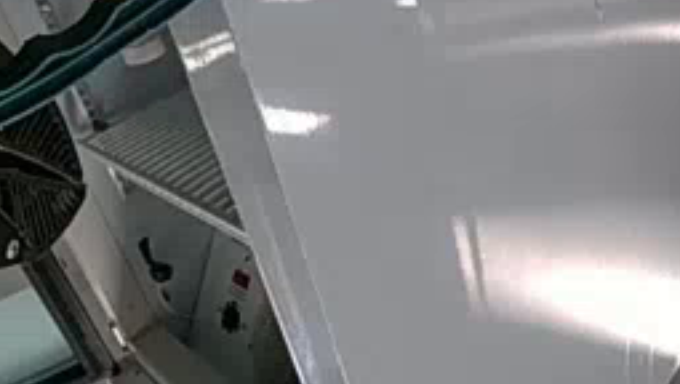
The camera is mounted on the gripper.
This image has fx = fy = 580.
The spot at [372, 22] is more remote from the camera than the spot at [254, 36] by 1.8 inches.
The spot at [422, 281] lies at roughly 13.5 inches from the camera.
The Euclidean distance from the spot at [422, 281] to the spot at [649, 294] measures 17.4 inches.
